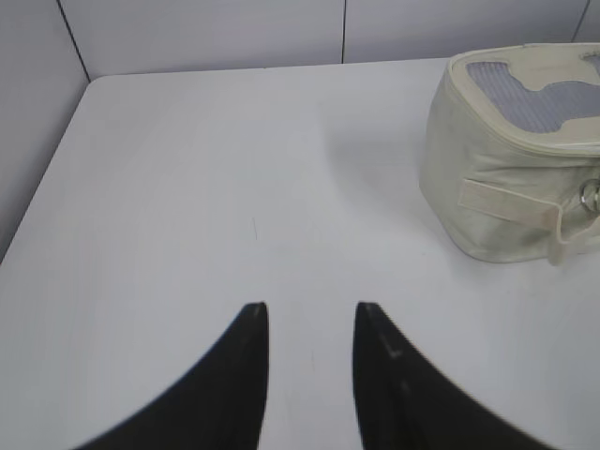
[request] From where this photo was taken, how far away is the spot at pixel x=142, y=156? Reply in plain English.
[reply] The camera sees the spot at pixel x=142, y=156 at a depth of 23 in.
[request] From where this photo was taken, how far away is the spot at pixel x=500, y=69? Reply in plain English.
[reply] The camera sees the spot at pixel x=500, y=69 at a depth of 16 in.
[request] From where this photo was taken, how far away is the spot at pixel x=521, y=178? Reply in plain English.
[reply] The camera sees the spot at pixel x=521, y=178 at a depth of 15 in.
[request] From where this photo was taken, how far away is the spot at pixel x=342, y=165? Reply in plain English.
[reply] The camera sees the spot at pixel x=342, y=165 at a depth of 22 in.
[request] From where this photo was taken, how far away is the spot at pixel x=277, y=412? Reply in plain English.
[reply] The camera sees the spot at pixel x=277, y=412 at a depth of 14 in.
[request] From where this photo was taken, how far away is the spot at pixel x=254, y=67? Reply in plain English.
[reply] The camera sees the spot at pixel x=254, y=67 at a depth of 29 in.
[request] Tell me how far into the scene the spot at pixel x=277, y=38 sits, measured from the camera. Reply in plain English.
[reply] From the lens, the spot at pixel x=277, y=38 is about 28 in away.
